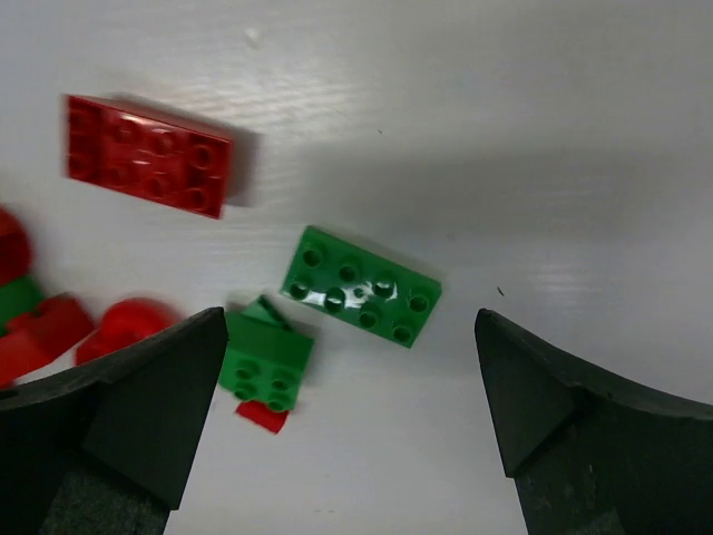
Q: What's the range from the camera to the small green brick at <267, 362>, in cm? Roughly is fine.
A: Roughly 18 cm from the viewpoint.
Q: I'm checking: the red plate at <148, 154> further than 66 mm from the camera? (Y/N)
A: Y.
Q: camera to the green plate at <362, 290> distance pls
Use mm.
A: That's 186 mm.
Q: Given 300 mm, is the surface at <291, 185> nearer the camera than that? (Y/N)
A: Y.
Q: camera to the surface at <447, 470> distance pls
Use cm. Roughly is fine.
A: Close to 23 cm.
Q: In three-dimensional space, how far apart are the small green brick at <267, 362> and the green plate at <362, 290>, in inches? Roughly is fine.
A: Roughly 2 in.
